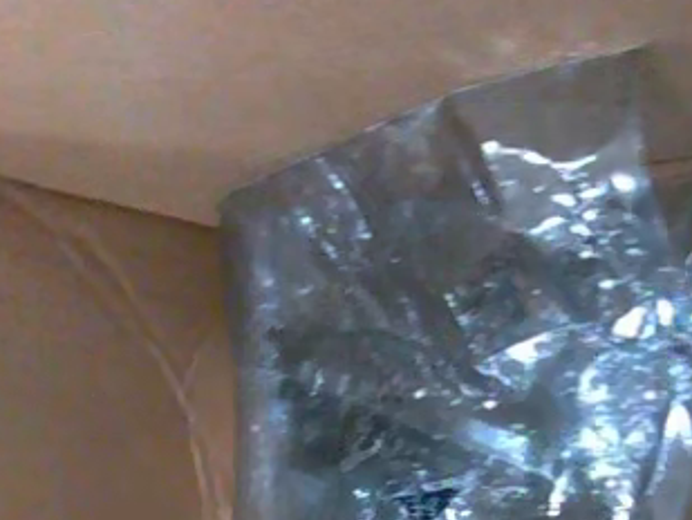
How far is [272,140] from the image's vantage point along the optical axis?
0.210m

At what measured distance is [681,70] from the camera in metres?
0.166

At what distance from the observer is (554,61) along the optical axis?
166 mm

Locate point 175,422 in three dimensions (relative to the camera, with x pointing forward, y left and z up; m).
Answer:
(0.271, 0.052, -0.050)

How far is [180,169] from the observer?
0.233 metres

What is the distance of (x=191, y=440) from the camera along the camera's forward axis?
274 millimetres

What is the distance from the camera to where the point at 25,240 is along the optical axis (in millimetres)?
245

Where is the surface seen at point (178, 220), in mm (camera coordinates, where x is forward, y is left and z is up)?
(281, 53, 12)

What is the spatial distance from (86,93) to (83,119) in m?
0.015

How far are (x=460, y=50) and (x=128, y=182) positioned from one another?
0.117 m

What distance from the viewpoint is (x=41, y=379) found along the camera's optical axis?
0.796 ft

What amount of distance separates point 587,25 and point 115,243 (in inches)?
6.38

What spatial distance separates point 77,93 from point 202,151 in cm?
3.9

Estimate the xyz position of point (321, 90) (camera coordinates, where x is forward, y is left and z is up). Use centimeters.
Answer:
(18.2, 0.5, 3.4)

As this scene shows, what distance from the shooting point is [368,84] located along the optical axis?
0.177 m

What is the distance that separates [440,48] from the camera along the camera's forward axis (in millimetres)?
162

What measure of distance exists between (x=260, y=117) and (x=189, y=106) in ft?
0.051
